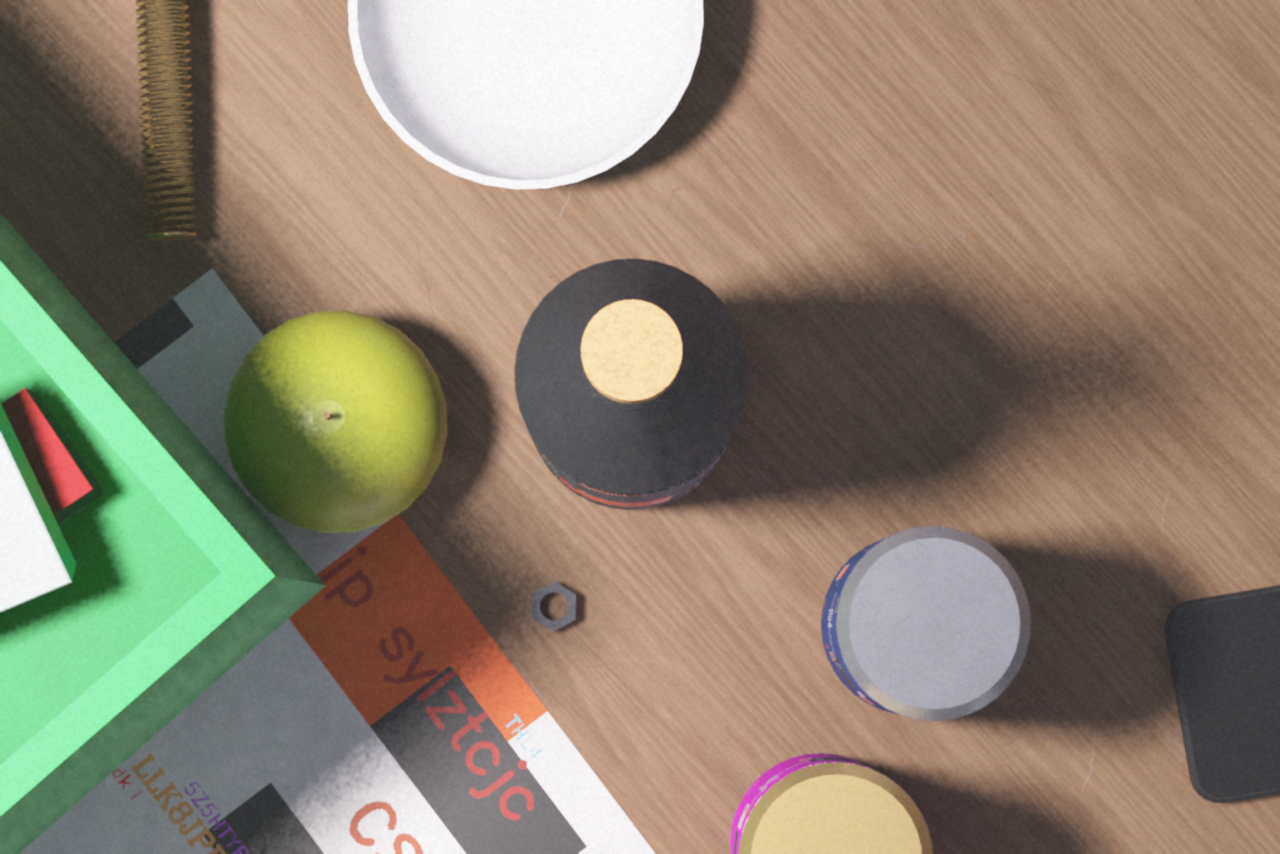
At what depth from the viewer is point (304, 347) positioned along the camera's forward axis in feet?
4.802

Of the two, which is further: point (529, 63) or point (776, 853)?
point (529, 63)

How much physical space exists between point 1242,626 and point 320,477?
343 mm

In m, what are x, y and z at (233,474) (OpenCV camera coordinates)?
(-0.150, 0.018, 1.527)

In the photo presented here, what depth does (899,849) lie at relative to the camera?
140.0 cm

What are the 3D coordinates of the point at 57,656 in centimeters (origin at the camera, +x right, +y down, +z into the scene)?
(-21.4, 8.4, 152.1)

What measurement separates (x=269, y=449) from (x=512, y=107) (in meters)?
0.167

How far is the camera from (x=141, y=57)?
1.509 meters

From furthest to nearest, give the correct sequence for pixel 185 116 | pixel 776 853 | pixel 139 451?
pixel 185 116 > pixel 776 853 > pixel 139 451

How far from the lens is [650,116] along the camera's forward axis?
150.6cm

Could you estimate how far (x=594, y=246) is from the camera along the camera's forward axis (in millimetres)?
1533

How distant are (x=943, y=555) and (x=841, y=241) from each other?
0.172 metres

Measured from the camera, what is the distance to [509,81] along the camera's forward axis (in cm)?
153.2

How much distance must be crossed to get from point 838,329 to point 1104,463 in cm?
11.0

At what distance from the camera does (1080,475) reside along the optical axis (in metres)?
1.529

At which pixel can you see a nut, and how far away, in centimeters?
(542, 594), 151.7 centimeters

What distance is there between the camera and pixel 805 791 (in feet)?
4.596

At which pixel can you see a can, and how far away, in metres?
(926, 623), 1.404 metres

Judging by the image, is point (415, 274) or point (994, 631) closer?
point (994, 631)
